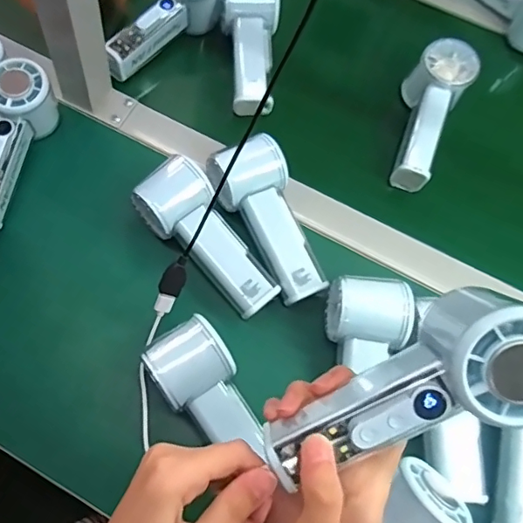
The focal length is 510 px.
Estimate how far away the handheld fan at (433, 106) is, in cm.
51.1
